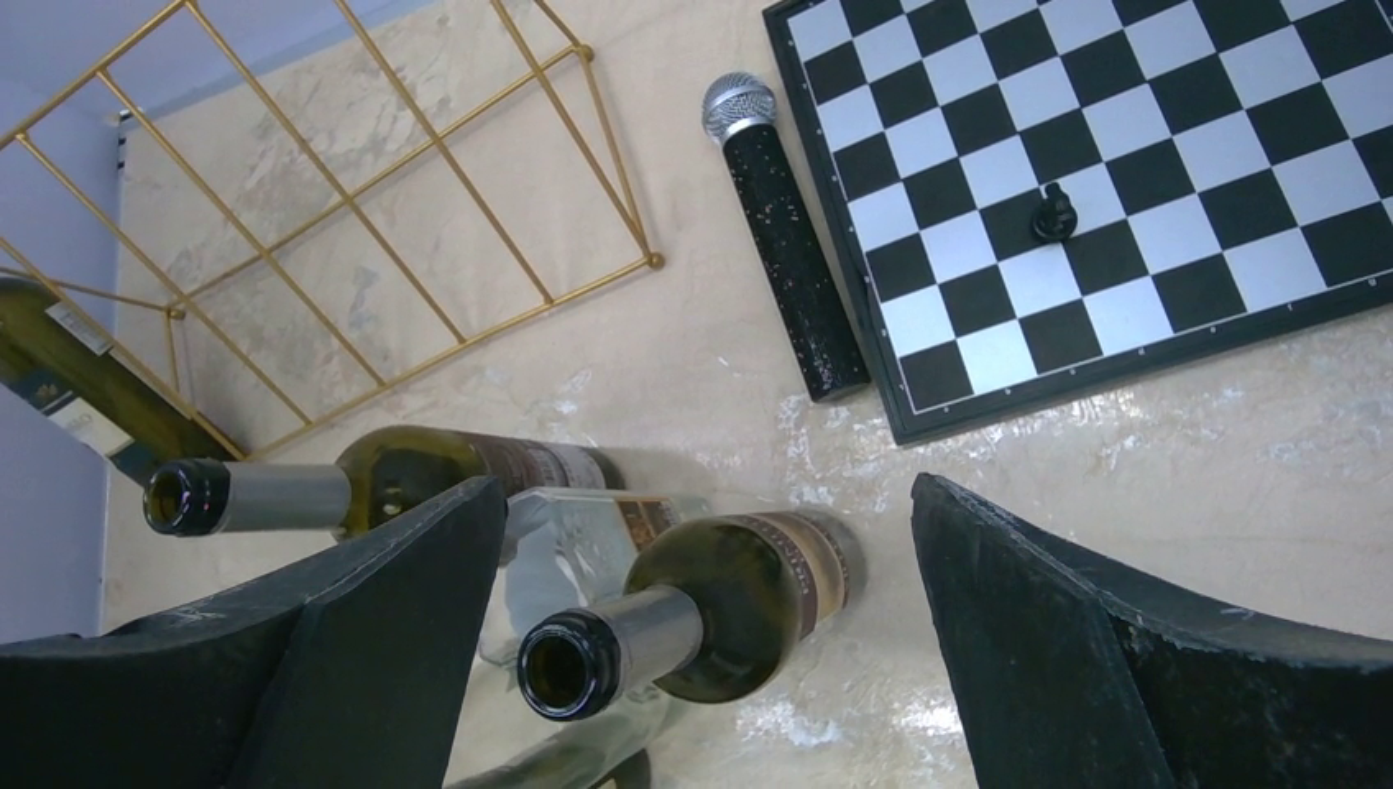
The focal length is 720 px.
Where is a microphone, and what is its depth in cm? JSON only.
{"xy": [738, 106], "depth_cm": 46.4}
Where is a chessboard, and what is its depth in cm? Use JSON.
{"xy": [1196, 110], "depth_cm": 38.9}
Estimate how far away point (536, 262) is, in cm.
56.4
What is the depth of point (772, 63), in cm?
51.0
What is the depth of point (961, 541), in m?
0.120
